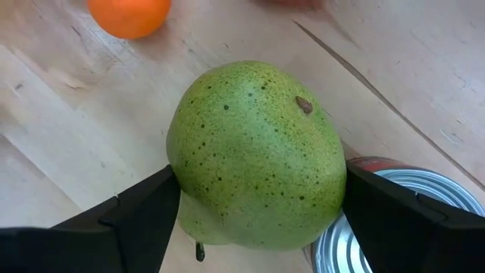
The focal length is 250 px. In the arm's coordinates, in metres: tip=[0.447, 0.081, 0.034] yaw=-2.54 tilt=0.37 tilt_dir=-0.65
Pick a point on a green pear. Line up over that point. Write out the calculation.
Green pear: at (258, 155)
Spot straight below the gripper: (264, 178)
Error right in the picture ≈ -0.002 m
Error up in the picture ≈ 0.012 m
Picture right, in the arm's axes = (cos(yaw), sin(yaw)) = (cos(-2.54), sin(-2.54)) = (-0.824, -0.566)
Picture up, in the arm's axes = (-sin(yaw), cos(yaw)) = (0.566, -0.824)
Move = error right × picture right + error up × picture up = -0.002 × (-0.824, -0.566) + 0.012 × (0.566, -0.824) = (0.008, -0.009) m
Target = tip + move = (0.447, 0.081) + (0.008, -0.009) = (0.455, 0.072) m
Distance to move = √(0.008² + (-0.009)²) = 0.012 m
Lined up before moving (within 0.02 m)? 0.012 < 0.02, so yes
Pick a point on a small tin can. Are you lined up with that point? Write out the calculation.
Small tin can: at (345, 246)
Spot straight below the gripper: (264, 178)
Error right in the picture ≈ 0.037 m
Error up in the picture ≈ -0.034 m
Picture right, in the arm's axes = (cos(yaw), sin(yaw)) = (cos(-2.54), sin(-2.54)) = (-0.824, -0.566)
Picture up, in the arm's axes = (-sin(yaw), cos(yaw)) = (0.566, -0.824)
Move = error right × picture right + error up × picture up = 0.037 × (-0.824, -0.566) + (-0.034) × (0.566, -0.824) = (-0.050, 0.007) m
Target = tip + move = (0.447, 0.081) + (-0.050, 0.007) = (0.397, 0.088) m
Distance to move = √((-0.050)² + 0.007²) = 0.050 m
Lined up (within 0.02 m)? 0.050 ≥ 0.02, so no
